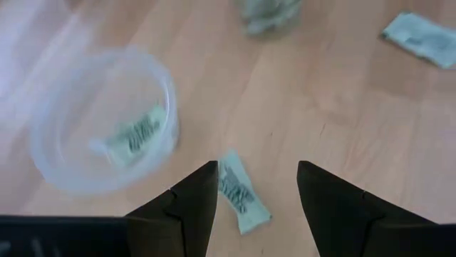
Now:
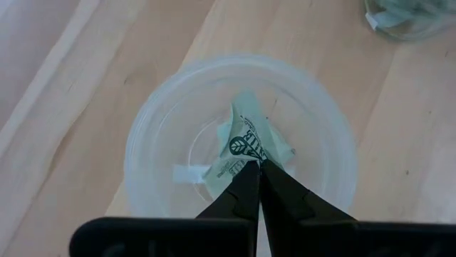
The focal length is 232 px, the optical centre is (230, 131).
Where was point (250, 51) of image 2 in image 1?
[157, 59]
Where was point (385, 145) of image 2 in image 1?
[255, 115]
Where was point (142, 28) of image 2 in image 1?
[86, 53]
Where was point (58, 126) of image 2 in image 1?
[22, 120]
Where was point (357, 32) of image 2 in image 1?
[236, 37]
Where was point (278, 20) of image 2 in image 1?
[178, 36]
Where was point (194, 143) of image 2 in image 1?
[107, 122]
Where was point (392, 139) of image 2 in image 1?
[261, 110]
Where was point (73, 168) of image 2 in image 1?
[27, 148]
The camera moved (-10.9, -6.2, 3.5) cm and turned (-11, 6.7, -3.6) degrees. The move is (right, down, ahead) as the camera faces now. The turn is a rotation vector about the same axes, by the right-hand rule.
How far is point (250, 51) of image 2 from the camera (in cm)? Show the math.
In image 1: (157, 59)
Lens distortion: small
Without the rotation = (157, 59) rotated by (11, -6.7, 3.6) degrees = (125, -5)
Disparity in x = 125 - 250 = -125 px
Pixels from centre = 125 - 230 = -105 px
Depth = (focal length * move right - pixels from centre * move ahead) / disparity = (232 * (-10.9) - (-105) * 3.5) / (-125) = (-2528.8 - (-367.5)) / (-125) = -2161.3 / (-125) = 17.3 cm
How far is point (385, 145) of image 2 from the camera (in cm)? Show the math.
In image 1: (255, 115)
Lens distortion: small
Without the rotation = (255, 115) rotated by (11, -6.7, 3.6) degrees = (230, 70)
Disparity in x = 230 - 385 = -155 px
Pixels from centre = 230 - 230 = 0 px
Depth = (focal length * move right - pixels from centre * move ahead) / disparity = (232 * (-10.9) - 0 * 3.5) / (-155) = (-2528.8 - 0) / (-155) = -2528.8 / (-155) = 16.3 cm
